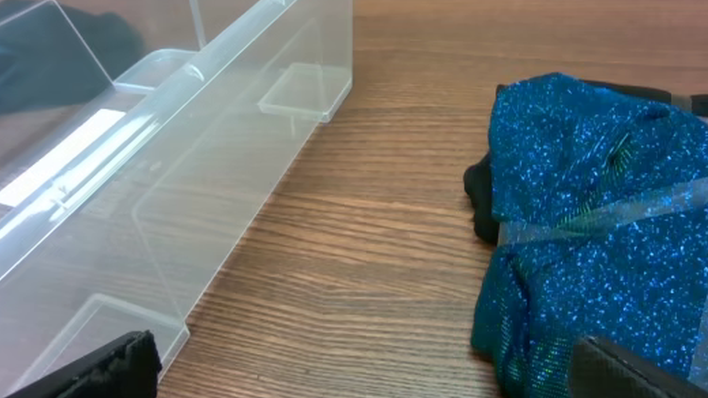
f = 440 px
Q: How do I reposition the tool tip sideways and up or down so it's aimed at the sparkly garment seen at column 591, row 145?
A: Right: 10.8 centimeters, then up: 0.6 centimeters.
Q: What's the approach distance from the fingertips to the sparkly garment?
A: 13.0 centimeters.
